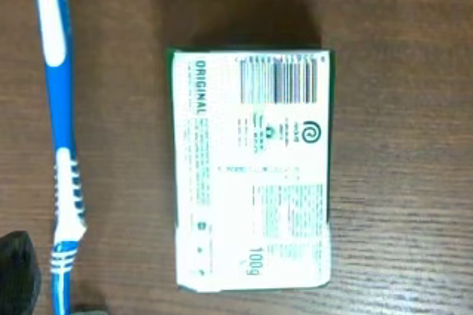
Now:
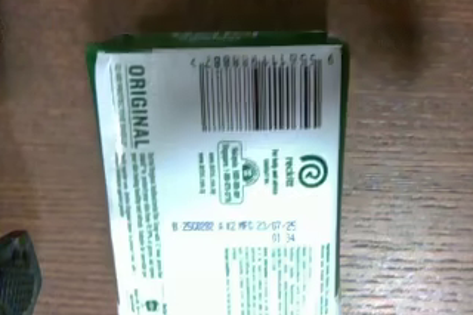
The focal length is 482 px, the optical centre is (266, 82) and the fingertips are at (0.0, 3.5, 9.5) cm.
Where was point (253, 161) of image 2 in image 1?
[273, 124]
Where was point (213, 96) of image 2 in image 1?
[248, 81]
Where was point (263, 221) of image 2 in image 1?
[279, 166]
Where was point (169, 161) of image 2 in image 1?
[218, 124]
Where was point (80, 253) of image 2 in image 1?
[143, 204]
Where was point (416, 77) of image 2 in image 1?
[382, 78]
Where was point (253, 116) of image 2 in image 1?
[273, 94]
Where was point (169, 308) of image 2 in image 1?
[213, 228]
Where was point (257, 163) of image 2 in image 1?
[275, 126]
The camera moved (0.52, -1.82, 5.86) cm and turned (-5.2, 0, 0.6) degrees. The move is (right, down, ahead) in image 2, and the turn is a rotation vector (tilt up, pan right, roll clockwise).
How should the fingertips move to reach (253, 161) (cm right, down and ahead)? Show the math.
Same point in image 1: (273, 124)
Lens distortion: small
Corrected for the turn = (273, 124) rotated by (5.2, 0, -0.6) degrees = (273, 80)
Parallax in y = 80 - 161 = -81 px
Pixels from centre = 80 - 82 = -2 px
Depth = (focal length * move down - pixels from centre * move ahead) / parallax = (482 * (-1.82) - (-2) * 5.86) / (-81) = (-877.24 - (-11.72)) / (-81) = -865.52 / (-81) = 10.7 cm
Right of the camera = (x - centre x) * depth / focal length = (253 - 266) * 10.7 / 482 = -0.3 cm
Down from the camera = (y - centre y) * depth / focal length = (161 - 82) * 10.7 / 482 = 1.8 cm
From the fingertips = (right, down, depth) - fingertips = (-0.3, 1.8, 10.7) - (0.0, 3.5, 9.5) = (-0.3, -1.7, 1.2) cm
Would closing now pinch that exact spot? no
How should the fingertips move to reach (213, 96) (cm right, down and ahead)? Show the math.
Same point in image 1: (248, 81)
Lens distortion: small
Corrected for the turn = (248, 81) rotated by (5.2, 0, -0.6) degrees = (248, 37)
Parallax in y = 37 - 96 = -59 px
Pixels from centre = 37 - 82 = -45 px
Depth = (focal length * move down - pixels from centre * move ahead) / parallax = (482 * (-1.82) - (-45) * 5.86) / (-59) = (-877.24 - (-263.7)) / (-59) = -613.54 / (-59) = 10.4 cm
Right of the camera = (x - centre x) * depth / focal length = (213 - 266) * 10.4 / 482 = -1.1 cm
Down from the camera = (y - centre y) * depth / focal length = (96 - 82) * 10.4 / 482 = 0.3 cm
From the fingertips = (right, down, depth) - fingertips = (-1.1, 0.3, 10.4) - (0.0, 3.5, 9.5) = (-1.1, -3.2, 0.9) cm
Would closing now pinch that exact spot? no
